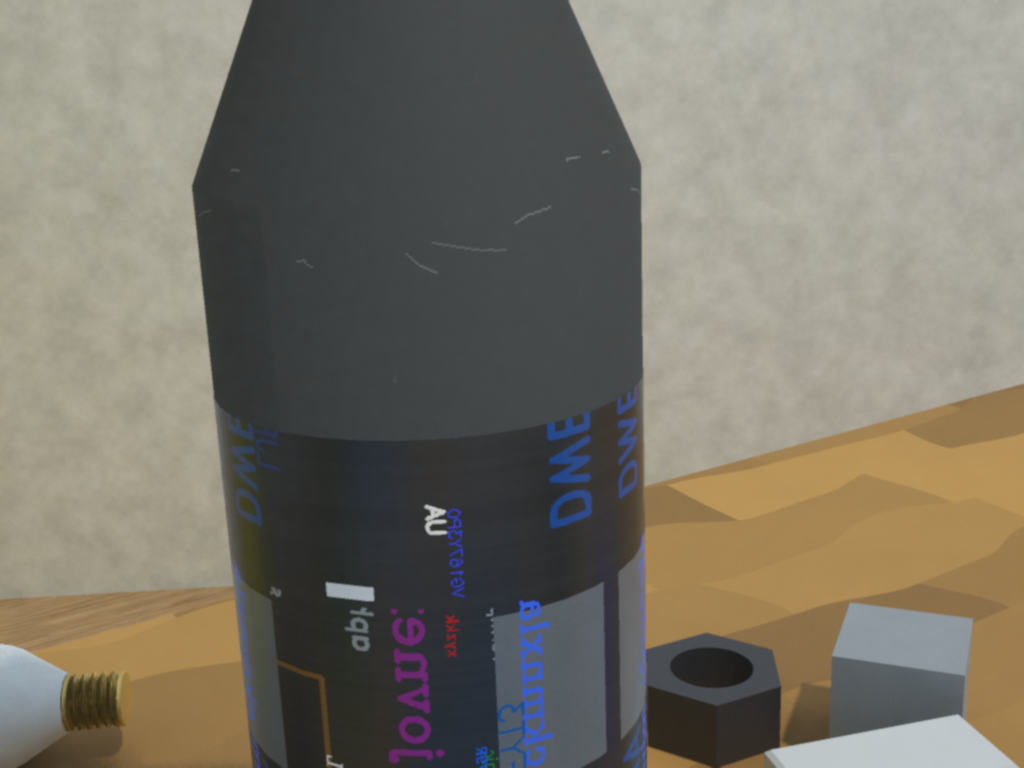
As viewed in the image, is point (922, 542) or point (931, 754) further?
point (922, 542)

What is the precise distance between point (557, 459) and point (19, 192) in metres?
2.379

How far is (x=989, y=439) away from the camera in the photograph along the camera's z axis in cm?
63.4

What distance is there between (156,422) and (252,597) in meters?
2.377

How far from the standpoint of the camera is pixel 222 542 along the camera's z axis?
2.585 meters

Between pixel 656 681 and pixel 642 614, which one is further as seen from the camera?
pixel 656 681

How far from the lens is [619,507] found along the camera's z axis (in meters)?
0.218

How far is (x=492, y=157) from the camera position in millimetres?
189

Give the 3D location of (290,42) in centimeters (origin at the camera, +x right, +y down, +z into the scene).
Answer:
(-3.3, -5.1, 19.4)

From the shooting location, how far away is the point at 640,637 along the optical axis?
234 millimetres

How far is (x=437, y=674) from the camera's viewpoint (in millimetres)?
207

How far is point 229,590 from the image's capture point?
2592 mm

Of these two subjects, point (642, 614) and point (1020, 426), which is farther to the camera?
point (1020, 426)

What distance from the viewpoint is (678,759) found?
37.8 centimetres

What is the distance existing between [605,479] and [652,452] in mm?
2389

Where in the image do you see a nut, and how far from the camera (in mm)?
(712, 713), 368 mm

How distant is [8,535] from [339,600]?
2.553m

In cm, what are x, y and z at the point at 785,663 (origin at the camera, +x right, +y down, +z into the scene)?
(9.1, 9.3, 43.0)
